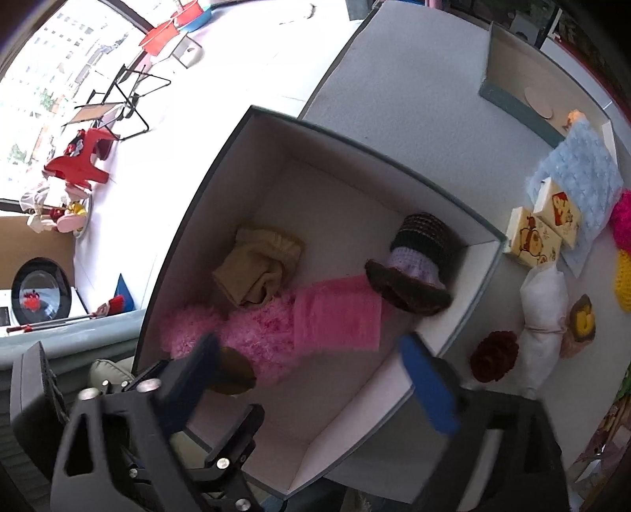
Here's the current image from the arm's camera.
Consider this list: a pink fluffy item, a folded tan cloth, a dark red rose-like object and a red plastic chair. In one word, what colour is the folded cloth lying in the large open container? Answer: Tan
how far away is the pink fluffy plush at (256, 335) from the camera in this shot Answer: 19.1 cm
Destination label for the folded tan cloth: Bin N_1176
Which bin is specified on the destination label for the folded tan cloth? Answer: Bin N_1176
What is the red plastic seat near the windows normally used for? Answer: Sitting on
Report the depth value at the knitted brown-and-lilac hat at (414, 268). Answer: 15.7 cm
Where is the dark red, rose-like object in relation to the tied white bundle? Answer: The dark red, rose-like object is next to the tied white bundle on the grey surface.
